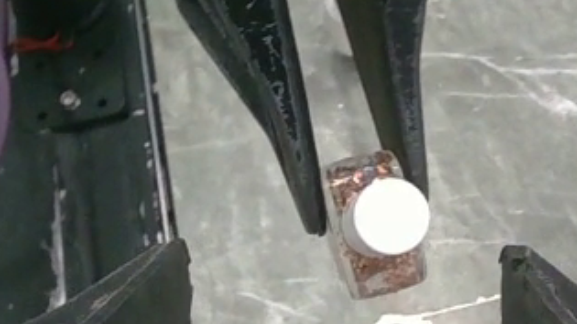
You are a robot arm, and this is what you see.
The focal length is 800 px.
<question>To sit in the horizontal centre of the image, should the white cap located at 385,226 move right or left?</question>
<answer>Left</answer>
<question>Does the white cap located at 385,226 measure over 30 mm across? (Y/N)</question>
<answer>N</answer>
